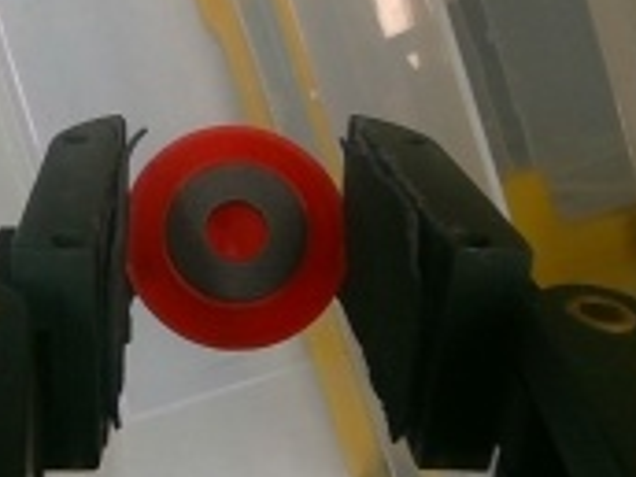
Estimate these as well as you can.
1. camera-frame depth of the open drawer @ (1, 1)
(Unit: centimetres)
35.5 centimetres.
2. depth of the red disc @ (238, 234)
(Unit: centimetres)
8.8 centimetres.
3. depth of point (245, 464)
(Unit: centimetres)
41.5 centimetres.
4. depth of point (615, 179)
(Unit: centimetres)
22.0 centimetres.
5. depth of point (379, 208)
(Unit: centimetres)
8.9 centimetres.
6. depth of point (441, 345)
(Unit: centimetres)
7.8 centimetres.
